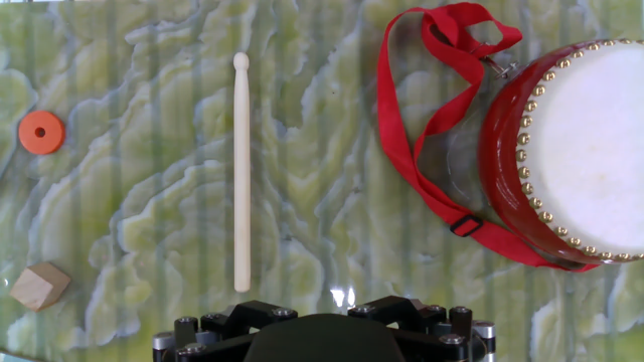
In which direction, leftward or rightward from the camera, would a sideways sweep of the orange disc bring it into contact with the drum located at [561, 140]? Rightward
Would choosing the drum be an error if the request was for whichever of the drum and the smaller cube located at [41, 285] is further left in the image? Yes
Which side edge, right or left, would the orange disc leave the frame through if it took the shortest horizontal path out? Left
